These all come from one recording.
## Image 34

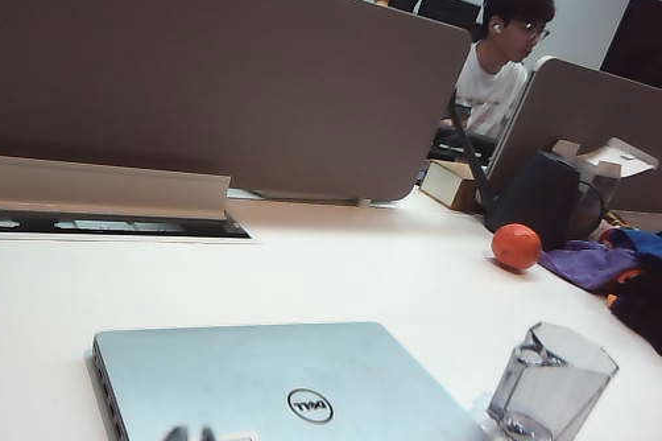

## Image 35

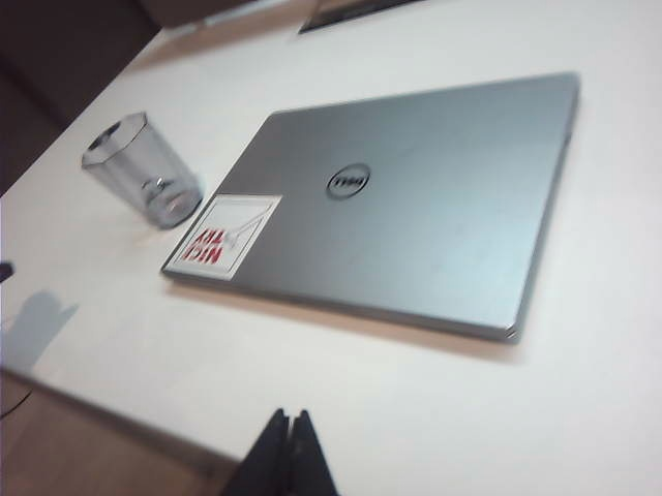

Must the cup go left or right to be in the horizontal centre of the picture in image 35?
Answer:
right
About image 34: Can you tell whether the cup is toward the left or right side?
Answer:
right
